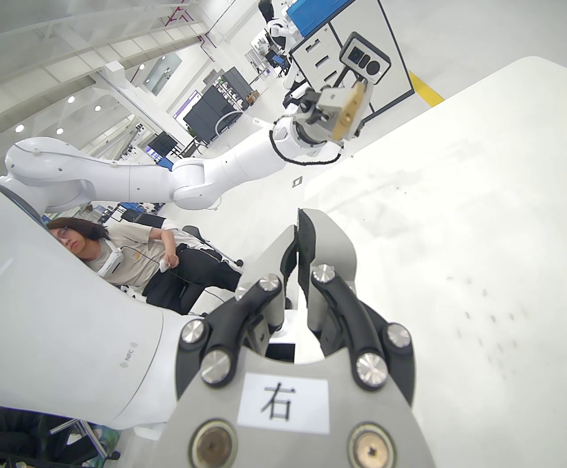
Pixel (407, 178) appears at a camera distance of 41.4 centimeters.
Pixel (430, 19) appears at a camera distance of 257.4 centimeters.
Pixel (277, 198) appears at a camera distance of 219.5 centimeters.
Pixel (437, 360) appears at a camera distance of 23.1 centimeters.
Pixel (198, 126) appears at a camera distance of 471.0 centimeters.
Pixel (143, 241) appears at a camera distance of 117.7 centimeters.
